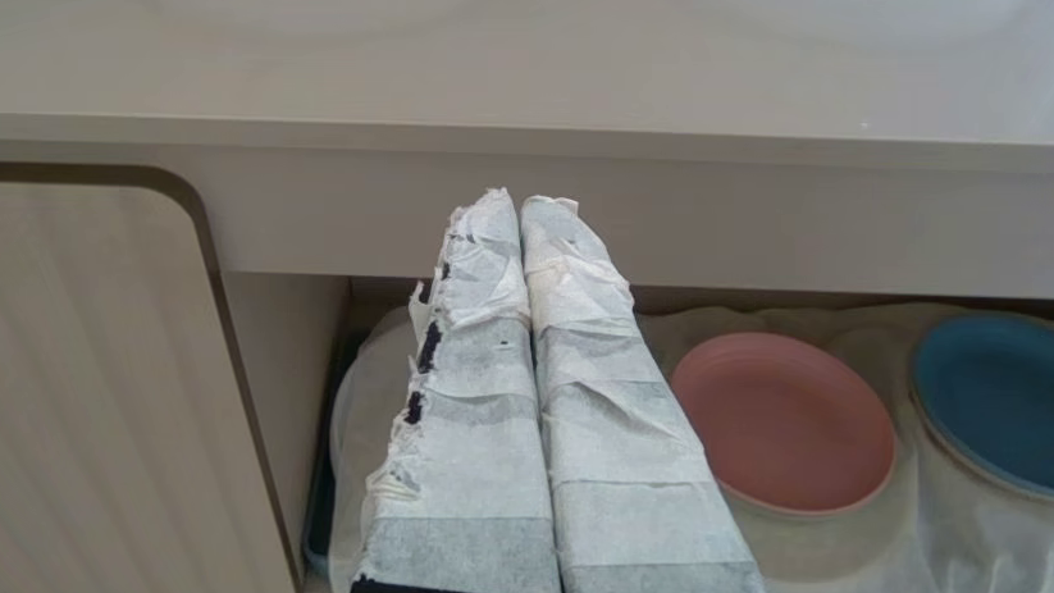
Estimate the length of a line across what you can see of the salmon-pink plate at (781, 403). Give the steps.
True span ≈ 17.9 cm
Opposite edges: (747, 332), (834, 510)
Span in pixels = √((834 - 747)² + (510 - 332)²) = 198 px
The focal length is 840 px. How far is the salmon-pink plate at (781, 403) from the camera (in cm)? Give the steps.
Distance = focal length · true span / span in pixels = 840 · 17.9 / 198 = 75.9 cm
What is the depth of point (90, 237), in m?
0.41
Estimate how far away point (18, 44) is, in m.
0.41
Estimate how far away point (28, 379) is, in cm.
48.7
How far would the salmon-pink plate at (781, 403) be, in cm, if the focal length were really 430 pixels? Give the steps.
Distance = focal length · true span / span in pixels = 430 · 17.9 / 198 = 38.9 cm
